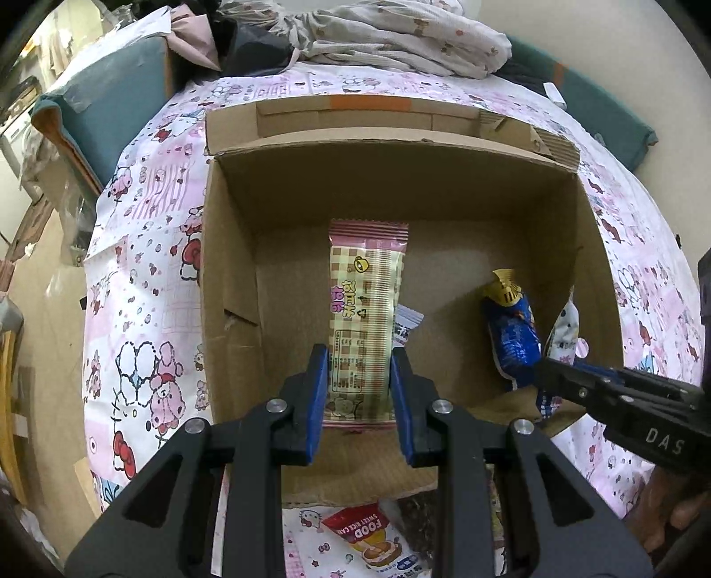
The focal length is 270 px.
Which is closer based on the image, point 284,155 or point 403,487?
point 403,487

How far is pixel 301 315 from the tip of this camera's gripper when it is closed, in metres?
0.092

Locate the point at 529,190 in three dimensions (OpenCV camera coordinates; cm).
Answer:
(15.1, -8.3, 19.5)

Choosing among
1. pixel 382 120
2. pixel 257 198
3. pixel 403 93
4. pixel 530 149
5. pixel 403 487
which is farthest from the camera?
pixel 403 93

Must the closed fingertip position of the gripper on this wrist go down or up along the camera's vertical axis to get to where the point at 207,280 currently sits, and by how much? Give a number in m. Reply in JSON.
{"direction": "up", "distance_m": 0.037}

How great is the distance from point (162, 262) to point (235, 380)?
195 mm

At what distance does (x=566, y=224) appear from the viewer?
192mm

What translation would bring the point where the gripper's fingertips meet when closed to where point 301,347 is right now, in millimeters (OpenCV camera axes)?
(-42, 13, 74)

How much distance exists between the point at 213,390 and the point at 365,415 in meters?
0.068

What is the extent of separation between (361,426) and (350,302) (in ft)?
0.186

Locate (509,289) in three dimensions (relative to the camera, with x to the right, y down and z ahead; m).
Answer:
(0.113, 0.003, 0.182)

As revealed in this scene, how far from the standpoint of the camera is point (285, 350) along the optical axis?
202 millimetres

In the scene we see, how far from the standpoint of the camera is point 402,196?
0.199 m

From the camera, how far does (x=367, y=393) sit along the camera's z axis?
0.113 meters

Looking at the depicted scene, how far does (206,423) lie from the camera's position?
2.65 inches

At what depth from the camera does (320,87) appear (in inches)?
19.96

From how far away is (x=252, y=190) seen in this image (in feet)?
0.523

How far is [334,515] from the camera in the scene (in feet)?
0.458

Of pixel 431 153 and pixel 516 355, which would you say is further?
pixel 516 355

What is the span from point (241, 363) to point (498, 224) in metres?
0.266

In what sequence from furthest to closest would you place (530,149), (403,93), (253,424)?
1. (403,93)
2. (530,149)
3. (253,424)

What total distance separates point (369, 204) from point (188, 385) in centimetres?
21.4

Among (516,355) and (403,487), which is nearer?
(403,487)

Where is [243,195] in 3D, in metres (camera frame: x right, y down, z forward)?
(-0.074, -0.058, 0.161)

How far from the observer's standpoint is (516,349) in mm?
179

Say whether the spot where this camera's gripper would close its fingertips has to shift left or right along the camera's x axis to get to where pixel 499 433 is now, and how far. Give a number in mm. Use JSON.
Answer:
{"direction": "right", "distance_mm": 45}

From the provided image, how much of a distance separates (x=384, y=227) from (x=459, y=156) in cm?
8.4
